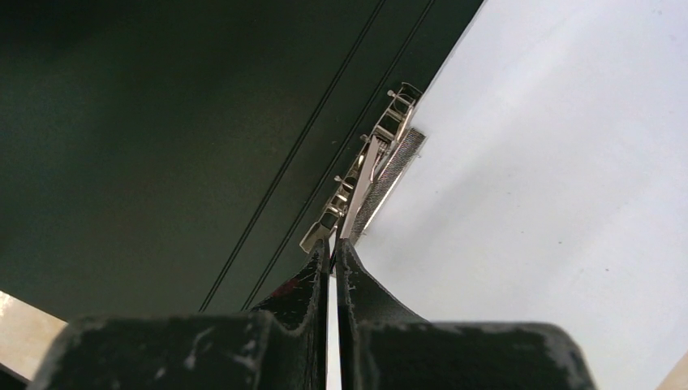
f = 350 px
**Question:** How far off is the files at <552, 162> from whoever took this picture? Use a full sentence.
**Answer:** The camera sees the files at <552, 162> at a depth of 18.3cm.

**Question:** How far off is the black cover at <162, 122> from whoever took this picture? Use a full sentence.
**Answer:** The camera sees the black cover at <162, 122> at a depth of 17.2cm.

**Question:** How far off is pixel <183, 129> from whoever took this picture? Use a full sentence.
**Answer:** The camera sees pixel <183, 129> at a depth of 17.3cm.

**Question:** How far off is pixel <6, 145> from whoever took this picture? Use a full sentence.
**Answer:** The camera sees pixel <6, 145> at a depth of 17.3cm.

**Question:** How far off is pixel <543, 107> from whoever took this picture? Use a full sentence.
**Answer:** The camera sees pixel <543, 107> at a depth of 17.6cm.

